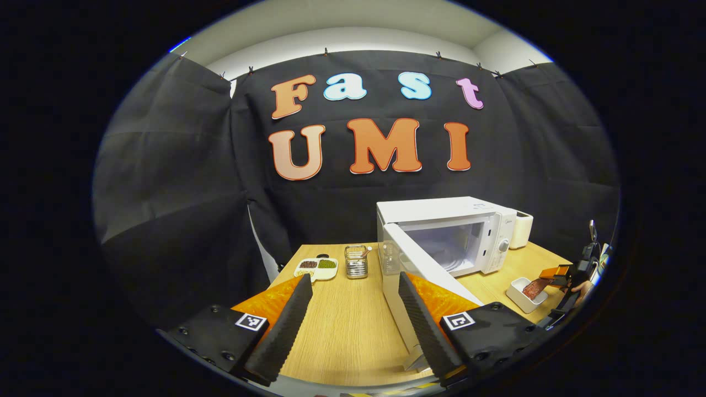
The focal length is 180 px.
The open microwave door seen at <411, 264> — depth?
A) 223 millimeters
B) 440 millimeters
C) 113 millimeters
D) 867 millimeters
A)
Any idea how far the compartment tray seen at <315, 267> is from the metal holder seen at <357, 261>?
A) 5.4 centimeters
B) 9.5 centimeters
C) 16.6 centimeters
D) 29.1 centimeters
C)
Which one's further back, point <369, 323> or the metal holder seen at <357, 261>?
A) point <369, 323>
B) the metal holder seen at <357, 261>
B)
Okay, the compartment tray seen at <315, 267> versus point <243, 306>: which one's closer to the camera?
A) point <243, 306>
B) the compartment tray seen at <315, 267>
A)
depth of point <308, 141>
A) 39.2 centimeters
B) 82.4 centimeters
B)
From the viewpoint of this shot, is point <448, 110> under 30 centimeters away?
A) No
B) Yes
A)
